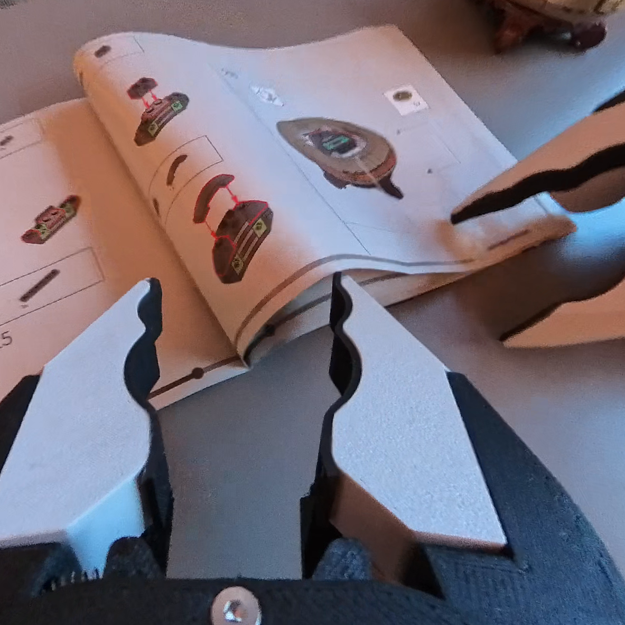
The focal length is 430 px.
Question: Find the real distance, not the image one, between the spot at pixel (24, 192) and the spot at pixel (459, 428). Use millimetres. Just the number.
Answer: 214

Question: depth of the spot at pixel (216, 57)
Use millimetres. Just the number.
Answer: 237

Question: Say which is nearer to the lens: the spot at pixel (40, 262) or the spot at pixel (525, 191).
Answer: spot at pixel (40, 262)

